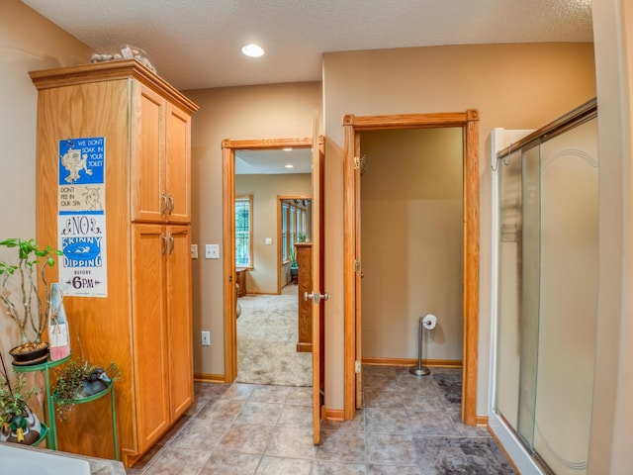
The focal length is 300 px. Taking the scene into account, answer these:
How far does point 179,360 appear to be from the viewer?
1981 mm

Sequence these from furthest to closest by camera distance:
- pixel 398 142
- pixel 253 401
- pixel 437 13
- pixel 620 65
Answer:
pixel 398 142
pixel 253 401
pixel 437 13
pixel 620 65

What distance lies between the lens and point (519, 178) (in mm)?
1792

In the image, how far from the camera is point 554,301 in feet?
5.07

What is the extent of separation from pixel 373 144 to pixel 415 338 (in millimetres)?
1962

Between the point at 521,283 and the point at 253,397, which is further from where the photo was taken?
the point at 253,397

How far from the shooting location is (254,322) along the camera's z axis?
177 inches

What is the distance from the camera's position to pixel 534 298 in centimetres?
168

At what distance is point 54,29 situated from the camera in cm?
177

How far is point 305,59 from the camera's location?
7.12 ft

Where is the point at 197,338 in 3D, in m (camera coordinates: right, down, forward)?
(-1.05, 0.90, 2.62)

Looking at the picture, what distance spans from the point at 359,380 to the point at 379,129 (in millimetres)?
1815

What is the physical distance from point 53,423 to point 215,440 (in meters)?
0.86

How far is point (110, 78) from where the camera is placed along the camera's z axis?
5.04 feet

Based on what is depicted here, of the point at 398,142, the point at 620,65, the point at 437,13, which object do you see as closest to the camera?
the point at 620,65

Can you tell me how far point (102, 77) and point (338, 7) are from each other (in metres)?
1.32

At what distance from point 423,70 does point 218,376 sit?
2.91m

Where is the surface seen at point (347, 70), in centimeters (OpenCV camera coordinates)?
(22, -116, 206)

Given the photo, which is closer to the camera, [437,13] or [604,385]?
[604,385]

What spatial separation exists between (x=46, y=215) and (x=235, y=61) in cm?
157

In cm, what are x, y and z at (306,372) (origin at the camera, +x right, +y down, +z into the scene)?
(-10, 128, 281)

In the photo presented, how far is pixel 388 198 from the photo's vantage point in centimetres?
296

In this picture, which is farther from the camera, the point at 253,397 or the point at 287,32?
the point at 253,397
